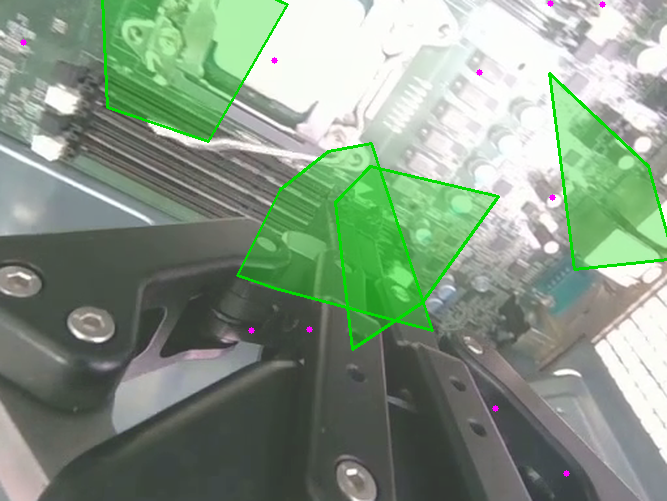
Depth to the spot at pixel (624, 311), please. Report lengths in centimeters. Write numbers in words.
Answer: Twenty-one centimetres.
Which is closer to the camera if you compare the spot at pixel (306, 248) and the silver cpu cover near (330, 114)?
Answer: The spot at pixel (306, 248).
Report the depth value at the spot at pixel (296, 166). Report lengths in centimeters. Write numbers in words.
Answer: Twenty-one centimetres.
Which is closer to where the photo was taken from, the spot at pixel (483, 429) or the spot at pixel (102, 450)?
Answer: The spot at pixel (102, 450).
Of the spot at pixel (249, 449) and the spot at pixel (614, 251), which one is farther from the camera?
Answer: The spot at pixel (614, 251).
